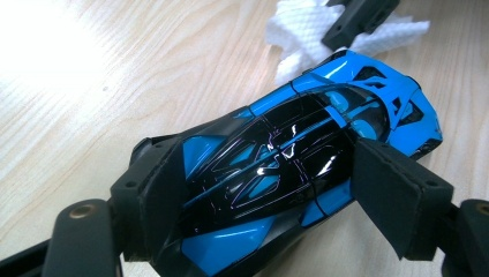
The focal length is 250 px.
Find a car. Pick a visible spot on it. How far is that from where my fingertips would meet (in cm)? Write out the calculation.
Where the fingertips would meet: at (265, 155), depth ~ 11.4 cm
Car: at (245, 184), depth ~ 9.6 cm
Forward = object depth - fingertip depth = 9.6 - 11.4 = -1.8 cm
Right of the fingertips ~ -0.9 cm
Down from the fingertips ~ 1.0 cm
Distance = sqrt(forward**2 + right**2 + down**2) = sqrt((-1.8)**2 + (-0.9)**2 + 1.0**2) = 2.2 cm
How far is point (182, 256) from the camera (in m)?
0.080
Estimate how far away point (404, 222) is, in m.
0.067
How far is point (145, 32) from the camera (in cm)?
17.7
